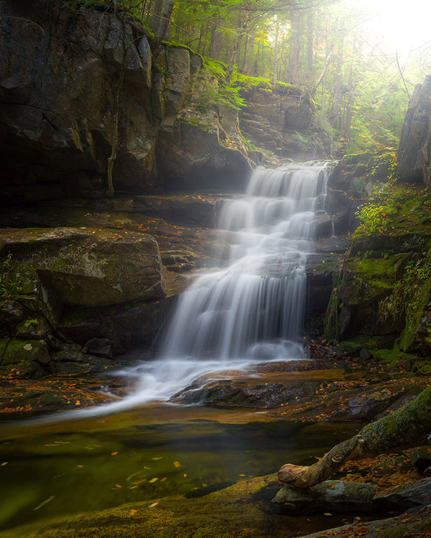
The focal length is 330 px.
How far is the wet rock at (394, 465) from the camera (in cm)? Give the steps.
Endpoints: (371, 470), (410, 462)
Real span ≈ 32.5 cm
Apparent span = √((410 - 371)² + (470 - 462)²) = 40 px
Depth = focal length · real span / apparent span = 330 · 32.5 / 40 = 268.1 cm
